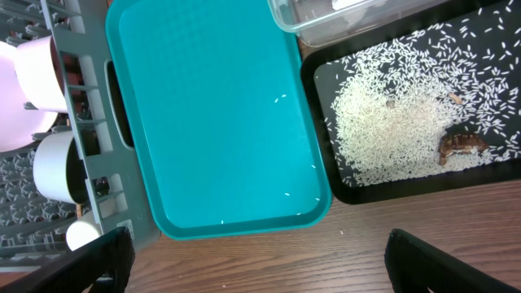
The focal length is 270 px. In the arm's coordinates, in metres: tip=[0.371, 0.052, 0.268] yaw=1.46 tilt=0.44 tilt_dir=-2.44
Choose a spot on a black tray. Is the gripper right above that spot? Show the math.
Black tray: pixel (498, 172)
Going straight down, the gripper lands at: (325, 148)
Error right in the picture ≈ 0.181 m
Error up in the picture ≈ -0.015 m
Picture right, in the arm's axes = (cos(yaw), sin(yaw)) = (cos(1.46), sin(1.46)) = (0.111, 0.994)
Picture up, in the arm's axes = (-sin(yaw), cos(yaw)) = (-0.994, 0.111)
Move = error right × picture right + error up × picture up = 0.181 × (0.111, 0.994) + (-0.015) × (-0.994, 0.111) = (0.035, 0.178) m
Goal = tip + move = (0.371, 0.052) + (0.035, 0.178) = (0.406, 0.230) m
Distance to move = √(0.035² + 0.178²) = 0.181 m
Lined up (within 0.02 m)? 0.181 ≥ 0.02, so no
